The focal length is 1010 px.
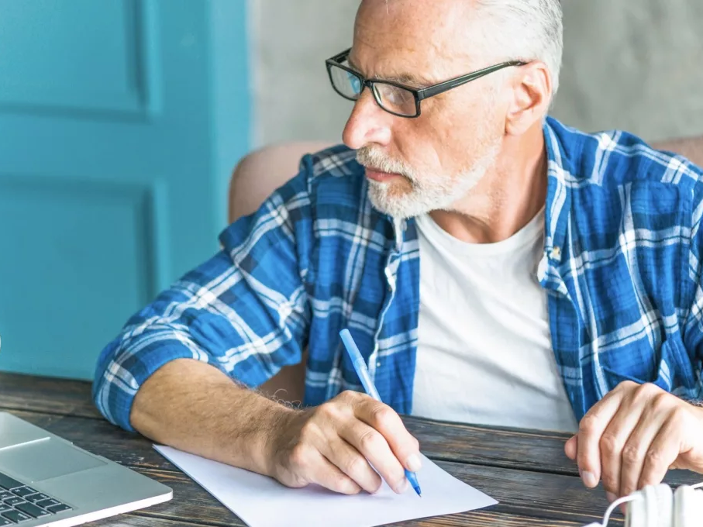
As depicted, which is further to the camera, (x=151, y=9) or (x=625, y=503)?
(x=151, y=9)

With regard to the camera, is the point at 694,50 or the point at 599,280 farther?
the point at 694,50

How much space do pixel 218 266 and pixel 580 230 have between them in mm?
544

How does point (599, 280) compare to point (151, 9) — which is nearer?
point (599, 280)

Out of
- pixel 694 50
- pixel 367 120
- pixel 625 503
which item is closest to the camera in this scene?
pixel 625 503

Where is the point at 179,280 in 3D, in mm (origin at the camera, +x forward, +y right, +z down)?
(1530, -261, 26)

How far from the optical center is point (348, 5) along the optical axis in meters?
2.70

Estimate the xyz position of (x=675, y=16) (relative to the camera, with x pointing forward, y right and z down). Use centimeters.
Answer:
(236, 75, -57)

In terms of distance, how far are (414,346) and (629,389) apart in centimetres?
54

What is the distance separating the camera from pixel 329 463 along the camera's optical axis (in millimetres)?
1057

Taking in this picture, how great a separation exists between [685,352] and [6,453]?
908 millimetres

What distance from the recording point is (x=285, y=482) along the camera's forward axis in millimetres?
1080

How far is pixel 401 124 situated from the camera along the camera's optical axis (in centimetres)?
144

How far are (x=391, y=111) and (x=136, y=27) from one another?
141 centimetres

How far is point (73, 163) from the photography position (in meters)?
2.73

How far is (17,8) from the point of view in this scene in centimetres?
268

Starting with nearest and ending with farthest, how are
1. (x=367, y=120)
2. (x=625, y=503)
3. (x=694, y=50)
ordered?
(x=625, y=503) → (x=367, y=120) → (x=694, y=50)

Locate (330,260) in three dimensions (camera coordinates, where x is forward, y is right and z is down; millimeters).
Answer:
(1588, -33, -5)

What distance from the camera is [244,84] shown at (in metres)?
2.76

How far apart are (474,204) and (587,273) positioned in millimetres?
197

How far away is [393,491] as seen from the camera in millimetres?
1046

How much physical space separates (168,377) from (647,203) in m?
0.71

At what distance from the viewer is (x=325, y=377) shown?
5.32ft
